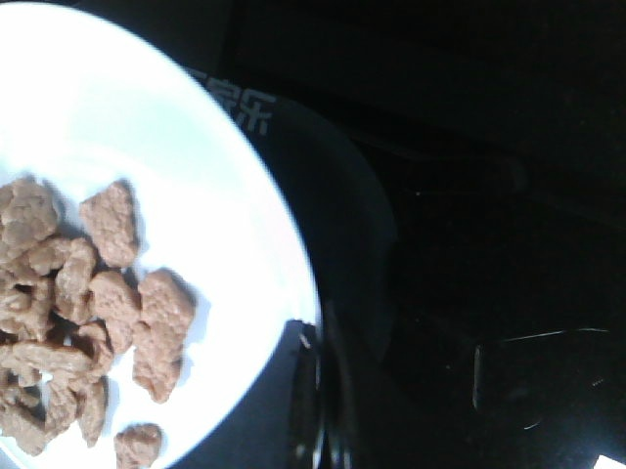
the spot at (63, 138) depth from viewpoint	15.7 centimetres
depth to the spot at (77, 260)	15.8 centimetres
line length the spot at (77, 260) to the spot at (337, 21)	11.9 centimetres
sensor-to-spot at (41, 213) distance	16.3 centimetres
the spot at (528, 104) range from camera	15.6 centimetres
